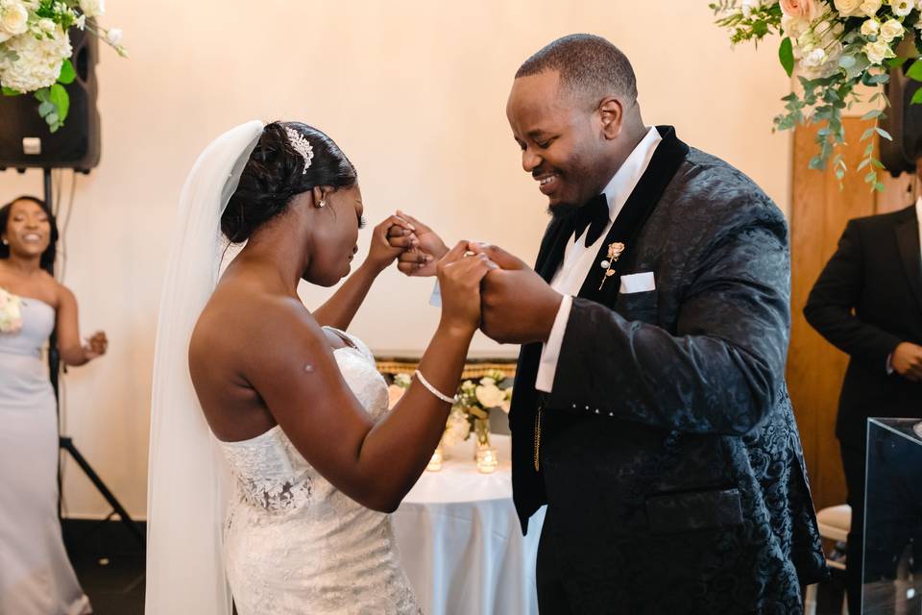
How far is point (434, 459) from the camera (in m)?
3.54
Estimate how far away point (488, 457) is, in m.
3.51
